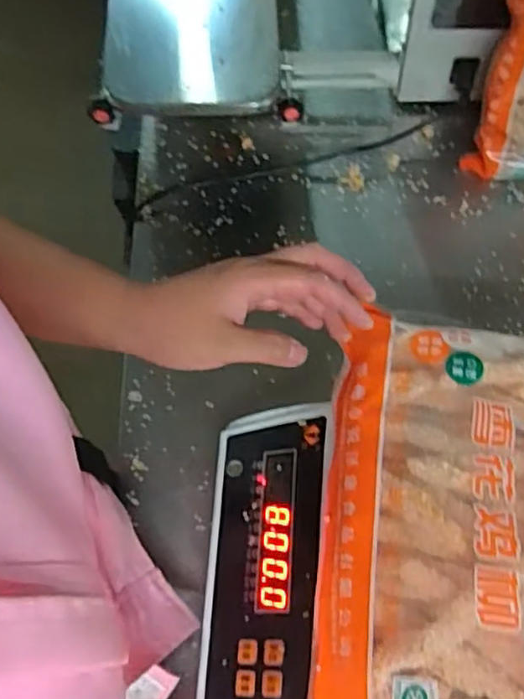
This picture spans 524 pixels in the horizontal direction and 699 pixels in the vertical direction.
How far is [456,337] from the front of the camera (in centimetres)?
44.6

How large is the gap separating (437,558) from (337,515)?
0.069 meters

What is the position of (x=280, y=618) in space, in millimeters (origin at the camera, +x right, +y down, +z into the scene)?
(15, 201, 470)

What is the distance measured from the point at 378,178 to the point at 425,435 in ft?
1.344

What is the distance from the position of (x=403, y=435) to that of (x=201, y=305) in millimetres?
154

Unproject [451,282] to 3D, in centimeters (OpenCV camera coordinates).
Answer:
(20.3, -7.0, 65.9)

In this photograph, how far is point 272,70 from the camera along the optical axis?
57.3cm

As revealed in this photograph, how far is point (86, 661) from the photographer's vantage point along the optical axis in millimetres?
221

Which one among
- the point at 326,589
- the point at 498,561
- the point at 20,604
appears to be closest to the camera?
the point at 20,604

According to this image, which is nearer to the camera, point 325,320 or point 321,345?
point 325,320

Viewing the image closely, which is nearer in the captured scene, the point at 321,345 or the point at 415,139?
the point at 321,345

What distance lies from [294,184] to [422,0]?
22.8 centimetres

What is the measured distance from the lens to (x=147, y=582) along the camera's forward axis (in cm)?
51.1

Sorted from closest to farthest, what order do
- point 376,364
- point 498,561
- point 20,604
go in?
point 20,604, point 498,561, point 376,364

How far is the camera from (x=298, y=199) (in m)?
0.715

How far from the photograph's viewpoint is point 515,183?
713mm

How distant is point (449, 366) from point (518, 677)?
0.204 meters

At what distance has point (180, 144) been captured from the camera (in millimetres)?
768

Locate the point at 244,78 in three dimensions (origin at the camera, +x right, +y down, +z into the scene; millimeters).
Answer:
(-12, -238, 578)

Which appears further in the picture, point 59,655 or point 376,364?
point 376,364

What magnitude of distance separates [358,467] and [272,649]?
16.3 centimetres

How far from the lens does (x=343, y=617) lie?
37.5cm

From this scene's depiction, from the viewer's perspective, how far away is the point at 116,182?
1552mm
